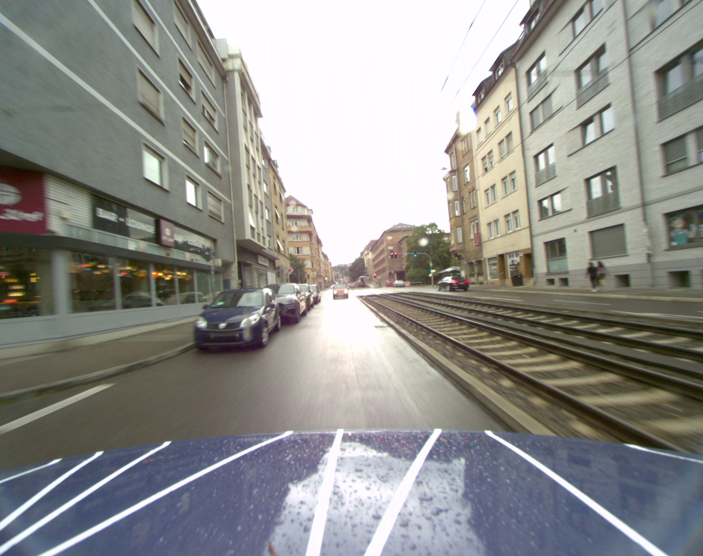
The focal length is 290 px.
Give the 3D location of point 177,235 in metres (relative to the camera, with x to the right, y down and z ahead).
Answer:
(-7.42, -1.79, 11.99)

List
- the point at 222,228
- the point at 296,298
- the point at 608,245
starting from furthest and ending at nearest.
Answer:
the point at 608,245, the point at 222,228, the point at 296,298

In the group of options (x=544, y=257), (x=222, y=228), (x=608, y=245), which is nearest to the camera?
(x=222, y=228)

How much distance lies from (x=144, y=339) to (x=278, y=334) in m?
4.08

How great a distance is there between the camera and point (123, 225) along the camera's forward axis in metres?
9.14

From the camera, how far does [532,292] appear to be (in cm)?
2101

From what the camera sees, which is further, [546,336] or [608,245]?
[608,245]

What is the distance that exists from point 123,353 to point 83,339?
4.41 feet

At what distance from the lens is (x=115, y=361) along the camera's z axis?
6.07 m

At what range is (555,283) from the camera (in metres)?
23.1

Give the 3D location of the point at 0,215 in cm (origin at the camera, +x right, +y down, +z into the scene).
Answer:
(-783, -139, 616)

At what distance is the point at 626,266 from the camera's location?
663 inches

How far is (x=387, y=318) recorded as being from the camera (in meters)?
12.7

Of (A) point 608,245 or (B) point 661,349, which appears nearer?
(B) point 661,349

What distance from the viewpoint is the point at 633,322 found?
7959 millimetres

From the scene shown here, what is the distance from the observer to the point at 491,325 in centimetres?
918

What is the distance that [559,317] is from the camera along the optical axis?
9532mm

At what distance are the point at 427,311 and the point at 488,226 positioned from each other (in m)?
22.3

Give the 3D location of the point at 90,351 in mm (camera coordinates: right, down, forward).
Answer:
(-6676, 1875, 7057)

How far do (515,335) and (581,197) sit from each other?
1733cm

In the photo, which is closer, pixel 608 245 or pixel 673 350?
pixel 673 350

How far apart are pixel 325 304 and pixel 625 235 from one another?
19.5m

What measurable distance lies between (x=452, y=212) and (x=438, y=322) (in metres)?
31.3
